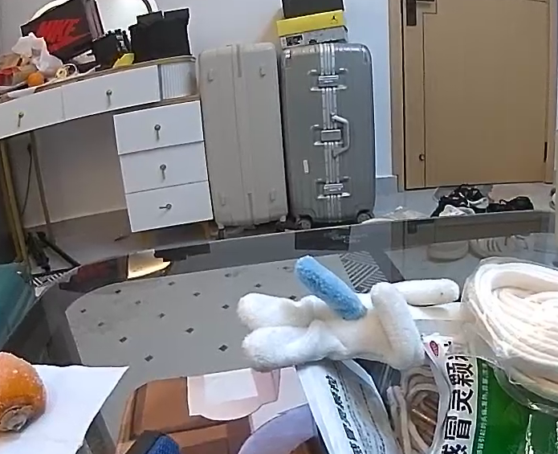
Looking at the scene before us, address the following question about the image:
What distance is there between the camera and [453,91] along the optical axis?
2.350 m

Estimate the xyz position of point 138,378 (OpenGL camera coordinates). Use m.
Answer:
(-0.102, -0.101, -0.325)

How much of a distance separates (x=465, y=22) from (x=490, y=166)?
80.2 centimetres

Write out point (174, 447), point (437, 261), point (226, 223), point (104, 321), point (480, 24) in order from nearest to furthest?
1. point (174, 447)
2. point (104, 321)
3. point (437, 261)
4. point (226, 223)
5. point (480, 24)

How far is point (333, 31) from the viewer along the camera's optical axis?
1.889 meters

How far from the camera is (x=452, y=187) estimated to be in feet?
8.190

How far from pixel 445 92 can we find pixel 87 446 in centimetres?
243.9

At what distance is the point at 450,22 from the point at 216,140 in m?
1.324

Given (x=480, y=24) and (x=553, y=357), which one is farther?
(x=480, y=24)

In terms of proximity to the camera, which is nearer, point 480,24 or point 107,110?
point 107,110

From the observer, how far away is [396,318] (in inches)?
6.69

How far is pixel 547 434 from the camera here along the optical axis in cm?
15.0

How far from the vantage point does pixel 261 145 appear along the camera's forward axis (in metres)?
1.901

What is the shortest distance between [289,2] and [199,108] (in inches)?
21.84

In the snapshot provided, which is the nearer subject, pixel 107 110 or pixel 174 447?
pixel 174 447

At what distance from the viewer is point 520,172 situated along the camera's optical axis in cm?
249.1

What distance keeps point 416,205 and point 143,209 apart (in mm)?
1178

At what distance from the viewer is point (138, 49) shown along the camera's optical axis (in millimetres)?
1818

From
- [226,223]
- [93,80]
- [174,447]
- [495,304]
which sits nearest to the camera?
[174,447]

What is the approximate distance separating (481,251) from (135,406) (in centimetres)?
37.6

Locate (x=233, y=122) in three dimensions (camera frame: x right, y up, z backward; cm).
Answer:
(-18.4, 40.0, -186.5)

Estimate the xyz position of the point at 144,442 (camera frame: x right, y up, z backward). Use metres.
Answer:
(-0.033, -0.047, -0.103)

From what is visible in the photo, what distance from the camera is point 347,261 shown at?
1.633 feet
